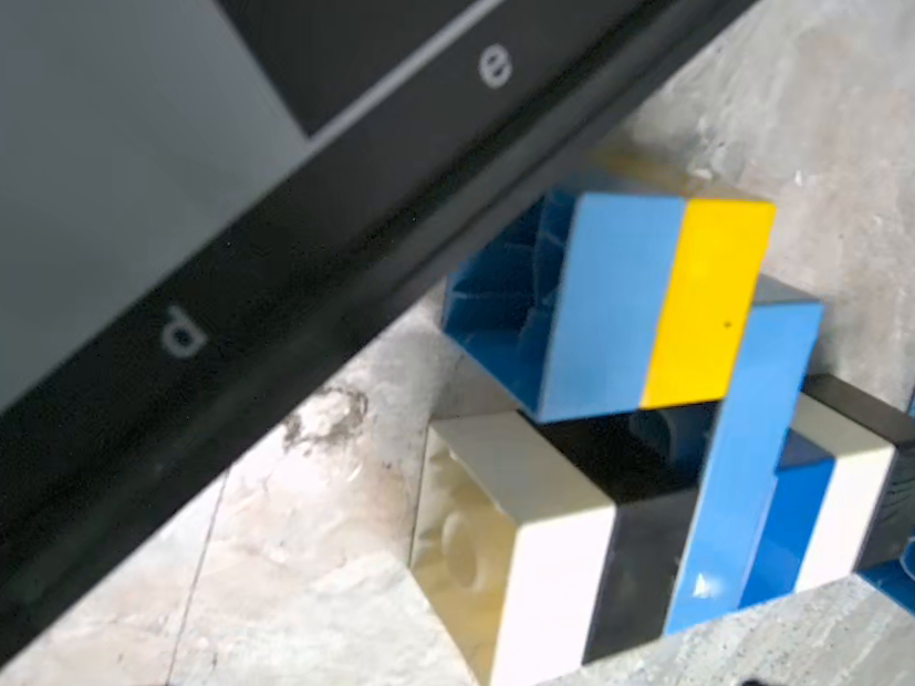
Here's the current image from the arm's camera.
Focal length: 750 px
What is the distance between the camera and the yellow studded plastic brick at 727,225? About 11.3 cm
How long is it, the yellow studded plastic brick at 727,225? About 3.2 cm
